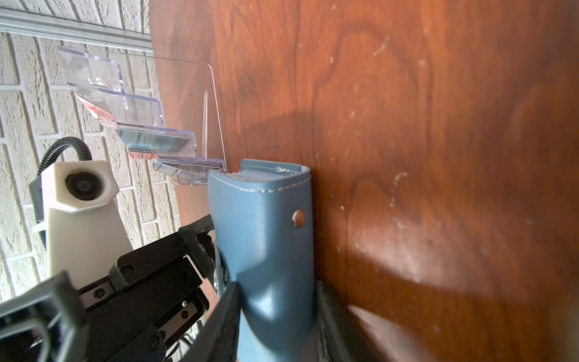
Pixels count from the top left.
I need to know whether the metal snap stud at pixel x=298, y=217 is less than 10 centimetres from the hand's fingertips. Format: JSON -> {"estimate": true}
